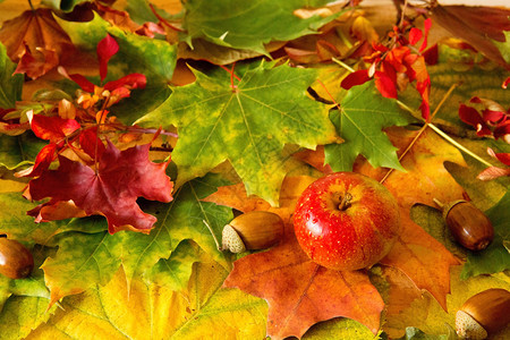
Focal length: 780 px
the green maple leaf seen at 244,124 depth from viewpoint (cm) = 47.4
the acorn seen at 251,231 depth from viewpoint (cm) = 44.7
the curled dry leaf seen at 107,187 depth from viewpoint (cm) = 44.9
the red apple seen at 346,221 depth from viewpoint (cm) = 42.4
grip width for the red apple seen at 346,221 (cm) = 5.8
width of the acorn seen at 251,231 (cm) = 2.1
